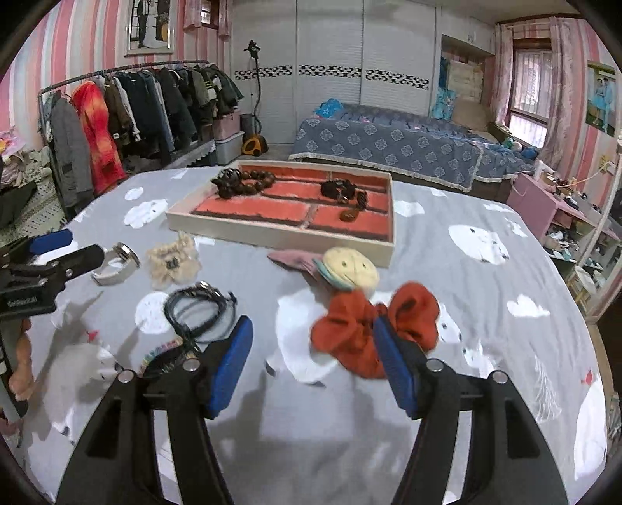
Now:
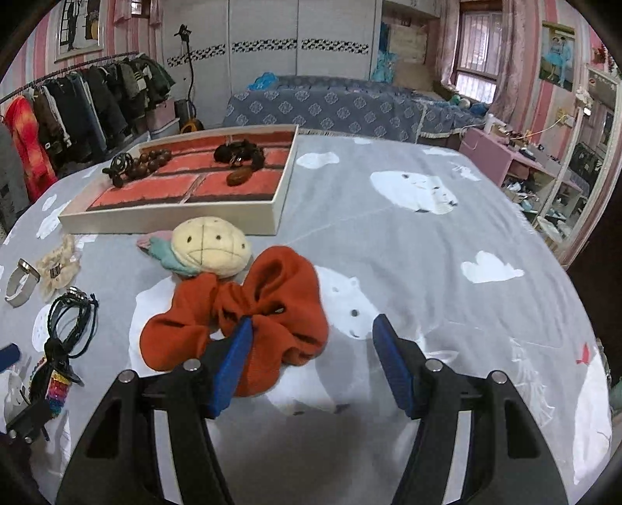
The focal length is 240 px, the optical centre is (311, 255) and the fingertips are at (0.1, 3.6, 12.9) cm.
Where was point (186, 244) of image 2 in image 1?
[342, 267]
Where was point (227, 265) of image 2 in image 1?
[371, 287]
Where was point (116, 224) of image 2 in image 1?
[240, 234]
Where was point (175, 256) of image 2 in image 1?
[332, 275]
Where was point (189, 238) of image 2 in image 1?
[344, 263]
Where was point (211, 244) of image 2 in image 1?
[361, 270]
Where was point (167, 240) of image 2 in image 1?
[320, 261]
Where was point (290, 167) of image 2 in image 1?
[394, 215]
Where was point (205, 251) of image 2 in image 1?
[357, 274]
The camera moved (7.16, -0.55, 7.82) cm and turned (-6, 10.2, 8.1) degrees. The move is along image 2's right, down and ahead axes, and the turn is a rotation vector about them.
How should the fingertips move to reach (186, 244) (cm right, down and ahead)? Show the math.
In image 1: (342, 267)
Lens distortion: too large to triangulate
Depth by eye ≈ 14.3 cm
Right of the camera ≈ -8.3 cm
Down from the camera ≈ -0.7 cm
Offset = (right, down, depth) - fingertips = (-8.3, -0.7, 14.3) - (0.1, 3.6, 12.9) = (-8.4, -4.3, 1.4) cm
Between the fingers? no
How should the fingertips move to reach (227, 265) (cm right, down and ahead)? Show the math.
In image 1: (371, 287)
Lens distortion: small
Without the rotation = (371, 287) rotated by (6, -10.2, -8.1) degrees = (329, 256)
Shift in x = 329 - 227 = 102 px
Pixels from centre = 329 - 311 = 18 px
Depth = (focal length × move right - pixels from centre × move ahead) / shift = (240 × 7.16 - 18 × 7.82) / 102 = (1718.4 - 140.76) / 102 = 1577.64 / 102 = 15.5 cm
Right of the camera ≈ -5.7 cm
Down from the camera ≈ 0.7 cm
Offset = (right, down, depth) - fingertips = (-5.7, 0.7, 15.5) - (0.1, 3.6, 12.9) = (-5.8, -2.9, 2.6) cm
Between the fingers? no
